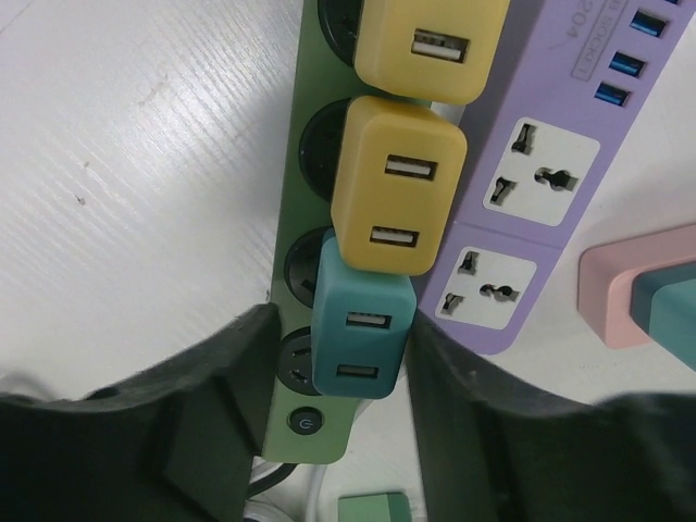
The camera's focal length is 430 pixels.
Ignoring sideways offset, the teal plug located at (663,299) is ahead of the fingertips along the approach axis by 1.2cm.
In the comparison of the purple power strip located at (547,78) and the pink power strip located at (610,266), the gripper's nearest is the purple power strip.
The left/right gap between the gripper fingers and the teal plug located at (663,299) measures 12.5cm to the right.
